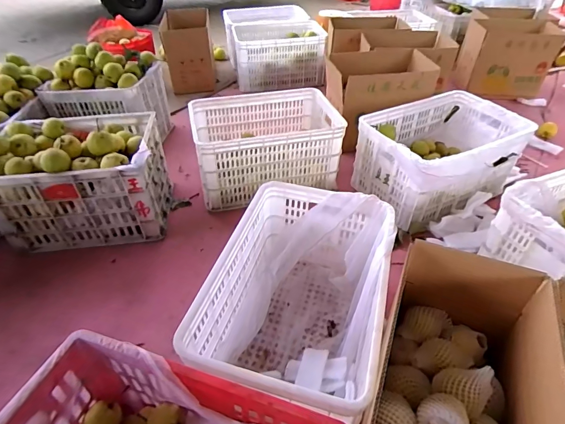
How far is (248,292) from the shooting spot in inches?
39.43

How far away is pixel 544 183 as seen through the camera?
3.384ft

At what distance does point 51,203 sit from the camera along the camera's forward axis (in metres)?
1.033

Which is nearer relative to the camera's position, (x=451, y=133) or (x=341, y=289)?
(x=341, y=289)

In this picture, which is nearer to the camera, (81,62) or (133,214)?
(133,214)

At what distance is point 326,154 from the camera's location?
4.277ft

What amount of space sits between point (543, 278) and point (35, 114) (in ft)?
5.391

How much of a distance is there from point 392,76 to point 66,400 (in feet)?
4.710

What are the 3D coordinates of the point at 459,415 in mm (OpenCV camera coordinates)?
(283, 325, 579)

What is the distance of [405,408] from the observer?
0.605 meters

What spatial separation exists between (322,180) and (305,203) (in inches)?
14.78

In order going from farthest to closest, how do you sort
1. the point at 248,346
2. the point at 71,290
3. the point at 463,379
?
the point at 71,290 → the point at 248,346 → the point at 463,379

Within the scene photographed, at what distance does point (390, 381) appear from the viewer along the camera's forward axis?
27.25 inches

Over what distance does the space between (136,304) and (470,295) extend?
87.4cm

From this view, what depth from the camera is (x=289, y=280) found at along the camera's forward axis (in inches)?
42.52

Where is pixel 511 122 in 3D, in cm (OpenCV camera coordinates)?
(82.6, -32.2, 130.8)

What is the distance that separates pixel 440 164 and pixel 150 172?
890 millimetres

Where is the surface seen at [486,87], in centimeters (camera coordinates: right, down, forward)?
(110.1, -67.4, 195.5)

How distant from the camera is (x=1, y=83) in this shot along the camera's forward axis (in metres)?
1.304

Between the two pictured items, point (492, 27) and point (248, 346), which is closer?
point (248, 346)

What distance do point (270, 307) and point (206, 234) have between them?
359 millimetres

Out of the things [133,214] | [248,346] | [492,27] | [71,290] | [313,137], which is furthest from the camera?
[492,27]

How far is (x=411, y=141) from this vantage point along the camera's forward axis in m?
1.455
